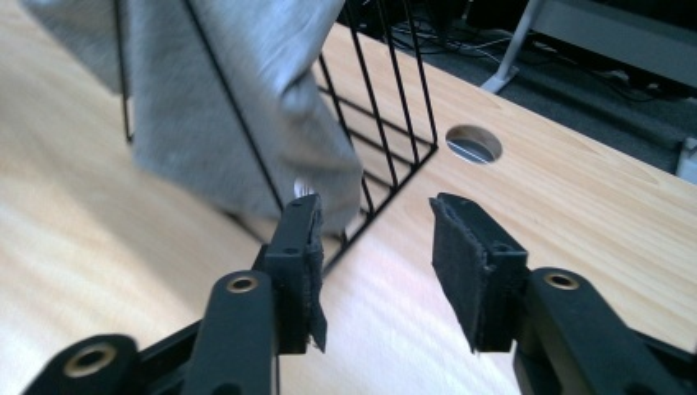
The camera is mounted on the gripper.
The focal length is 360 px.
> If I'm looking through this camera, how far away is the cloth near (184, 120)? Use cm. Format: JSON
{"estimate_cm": 17.9}
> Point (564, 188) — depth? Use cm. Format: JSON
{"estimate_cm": 29.0}
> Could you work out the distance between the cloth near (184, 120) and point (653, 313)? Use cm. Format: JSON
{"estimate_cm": 30.1}
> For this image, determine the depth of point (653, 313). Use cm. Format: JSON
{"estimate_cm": 22.5}
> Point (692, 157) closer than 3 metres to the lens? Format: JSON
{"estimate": true}
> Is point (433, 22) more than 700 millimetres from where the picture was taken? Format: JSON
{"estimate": true}
